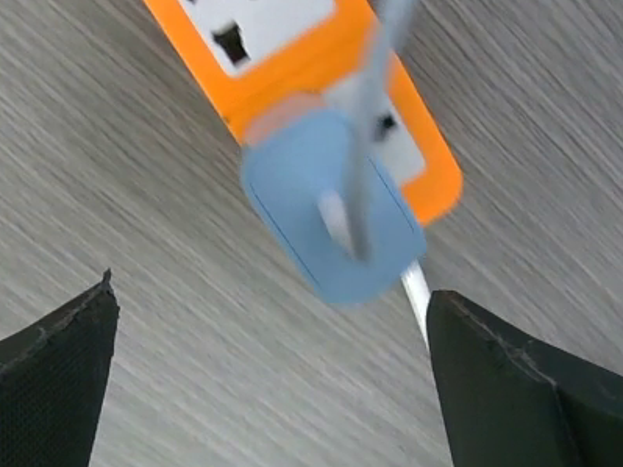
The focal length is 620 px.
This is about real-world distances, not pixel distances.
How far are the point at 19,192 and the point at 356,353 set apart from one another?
0.420 feet

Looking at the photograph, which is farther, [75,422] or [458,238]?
[458,238]

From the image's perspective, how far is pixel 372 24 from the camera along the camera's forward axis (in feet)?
0.53

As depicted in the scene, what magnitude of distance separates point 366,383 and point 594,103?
124 millimetres

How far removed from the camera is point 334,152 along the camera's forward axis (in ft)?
0.42

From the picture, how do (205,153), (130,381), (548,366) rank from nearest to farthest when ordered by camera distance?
(548,366) → (205,153) → (130,381)

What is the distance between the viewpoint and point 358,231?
0.429 ft

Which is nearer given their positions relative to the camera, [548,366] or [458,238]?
[548,366]

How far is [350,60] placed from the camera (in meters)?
0.16

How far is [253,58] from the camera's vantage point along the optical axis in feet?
0.52

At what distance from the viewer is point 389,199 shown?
0.13 m

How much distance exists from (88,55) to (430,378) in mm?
162

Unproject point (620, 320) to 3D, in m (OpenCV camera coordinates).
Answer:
(0.113, 0.032, 0.228)

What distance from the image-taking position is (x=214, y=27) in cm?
15.7

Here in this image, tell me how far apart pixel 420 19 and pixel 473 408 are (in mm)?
122

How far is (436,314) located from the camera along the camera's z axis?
0.16 metres

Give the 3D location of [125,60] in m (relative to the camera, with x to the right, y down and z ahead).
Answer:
(-0.058, -0.054, 0.187)

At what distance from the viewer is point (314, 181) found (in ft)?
0.43

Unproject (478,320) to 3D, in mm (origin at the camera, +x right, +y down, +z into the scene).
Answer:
(34, 18, 126)

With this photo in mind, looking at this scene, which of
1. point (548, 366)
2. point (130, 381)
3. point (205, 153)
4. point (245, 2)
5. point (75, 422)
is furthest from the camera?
point (130, 381)

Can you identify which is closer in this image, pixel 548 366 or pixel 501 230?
pixel 548 366

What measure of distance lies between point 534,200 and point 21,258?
17.5 cm

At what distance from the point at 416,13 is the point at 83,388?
144mm
